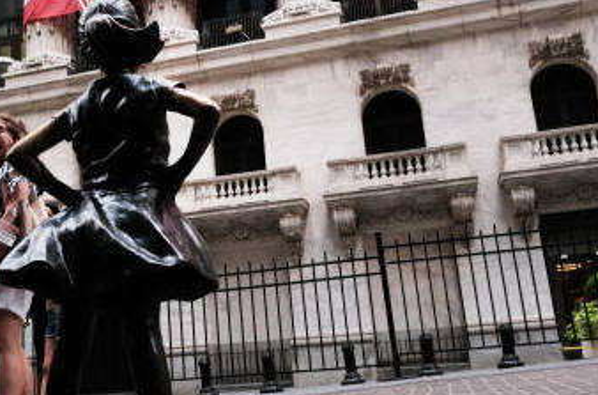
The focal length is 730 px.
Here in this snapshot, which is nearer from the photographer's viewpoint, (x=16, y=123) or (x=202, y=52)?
(x=16, y=123)

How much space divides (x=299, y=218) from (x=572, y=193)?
6.97 m

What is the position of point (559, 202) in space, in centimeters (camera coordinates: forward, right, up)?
(1985, 663, -11)

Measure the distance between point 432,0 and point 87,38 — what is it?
19568mm

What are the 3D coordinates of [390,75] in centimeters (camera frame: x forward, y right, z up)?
(2108, 254, 348)

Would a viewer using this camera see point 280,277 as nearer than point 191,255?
No

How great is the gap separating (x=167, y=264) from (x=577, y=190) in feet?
61.4

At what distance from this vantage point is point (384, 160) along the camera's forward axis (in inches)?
790

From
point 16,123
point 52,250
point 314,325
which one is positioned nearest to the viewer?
point 52,250

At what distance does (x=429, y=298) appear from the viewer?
19610 millimetres

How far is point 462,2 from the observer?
20.9 metres

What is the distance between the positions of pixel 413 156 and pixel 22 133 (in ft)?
51.5

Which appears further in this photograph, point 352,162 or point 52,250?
point 352,162

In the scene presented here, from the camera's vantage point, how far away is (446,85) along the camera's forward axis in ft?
68.9

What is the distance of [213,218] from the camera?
2004cm

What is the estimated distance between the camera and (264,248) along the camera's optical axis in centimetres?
2067

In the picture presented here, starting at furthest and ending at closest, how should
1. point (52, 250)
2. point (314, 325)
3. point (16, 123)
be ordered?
point (314, 325) > point (16, 123) > point (52, 250)

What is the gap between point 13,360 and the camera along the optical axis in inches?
192

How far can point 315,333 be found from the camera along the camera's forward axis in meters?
19.1

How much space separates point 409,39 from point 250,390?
436 inches

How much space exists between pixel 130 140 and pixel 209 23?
21.8 metres

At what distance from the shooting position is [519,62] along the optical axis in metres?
20.9

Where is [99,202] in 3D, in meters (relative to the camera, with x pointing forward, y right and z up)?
(2.80, -0.78, -0.02)
